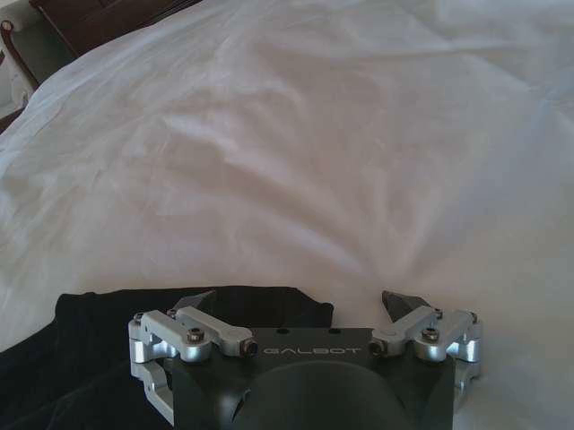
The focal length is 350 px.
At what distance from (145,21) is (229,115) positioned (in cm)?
251.3

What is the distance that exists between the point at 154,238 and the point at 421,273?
215mm

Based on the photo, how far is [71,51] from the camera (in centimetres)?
249.6

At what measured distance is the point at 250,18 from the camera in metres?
0.614

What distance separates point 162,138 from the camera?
1.397 feet

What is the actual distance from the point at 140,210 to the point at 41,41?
2.896 meters

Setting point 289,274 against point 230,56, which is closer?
point 289,274

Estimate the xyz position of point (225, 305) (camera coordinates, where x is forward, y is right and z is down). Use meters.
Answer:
(0.232, -0.038, 0.058)

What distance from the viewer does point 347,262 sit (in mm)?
222

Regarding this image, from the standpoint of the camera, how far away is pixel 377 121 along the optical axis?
0.972 feet

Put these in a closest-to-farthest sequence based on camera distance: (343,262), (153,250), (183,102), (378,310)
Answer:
(378,310) < (343,262) < (153,250) < (183,102)

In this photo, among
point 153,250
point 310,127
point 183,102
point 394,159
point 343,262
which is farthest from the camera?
point 183,102

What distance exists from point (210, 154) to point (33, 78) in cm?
268.8

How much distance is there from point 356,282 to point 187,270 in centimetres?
13.0

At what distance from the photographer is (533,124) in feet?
0.753

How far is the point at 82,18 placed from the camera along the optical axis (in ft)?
7.746

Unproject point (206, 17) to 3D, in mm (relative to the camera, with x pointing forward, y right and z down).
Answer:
(831, -181, -481)

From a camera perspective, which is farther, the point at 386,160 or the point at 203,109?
the point at 203,109

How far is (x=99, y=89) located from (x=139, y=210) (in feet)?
1.743

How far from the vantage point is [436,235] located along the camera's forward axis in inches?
8.20

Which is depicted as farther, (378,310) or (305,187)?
(305,187)

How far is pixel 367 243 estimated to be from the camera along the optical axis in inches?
8.85

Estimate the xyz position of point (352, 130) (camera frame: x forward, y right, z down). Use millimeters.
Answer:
(301, 60, -76)
